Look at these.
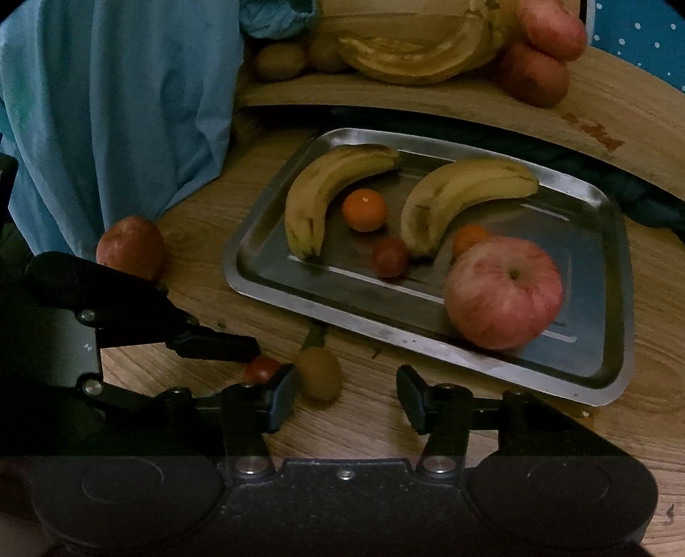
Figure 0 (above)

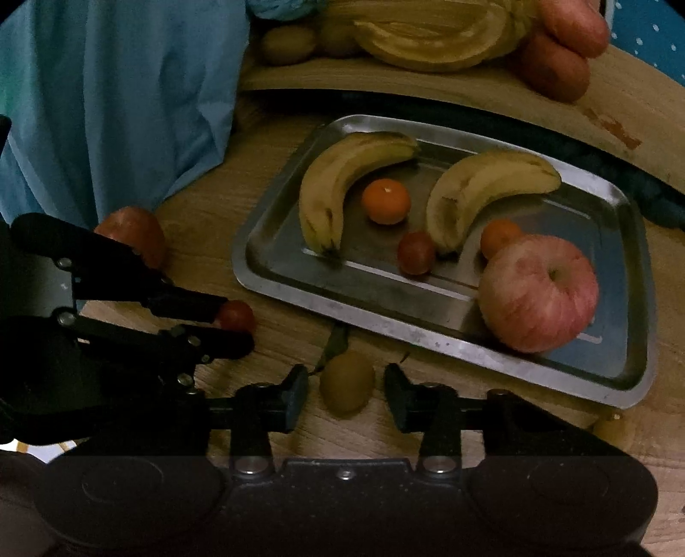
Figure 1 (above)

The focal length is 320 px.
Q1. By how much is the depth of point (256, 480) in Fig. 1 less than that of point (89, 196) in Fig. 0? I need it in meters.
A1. 0.173

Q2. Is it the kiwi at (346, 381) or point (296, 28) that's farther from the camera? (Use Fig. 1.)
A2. point (296, 28)

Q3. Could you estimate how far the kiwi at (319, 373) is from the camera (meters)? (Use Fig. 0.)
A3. 0.167

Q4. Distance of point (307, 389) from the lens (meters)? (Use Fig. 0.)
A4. 0.168

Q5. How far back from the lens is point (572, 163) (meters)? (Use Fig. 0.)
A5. 0.217

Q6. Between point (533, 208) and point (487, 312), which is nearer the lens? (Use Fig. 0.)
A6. point (487, 312)

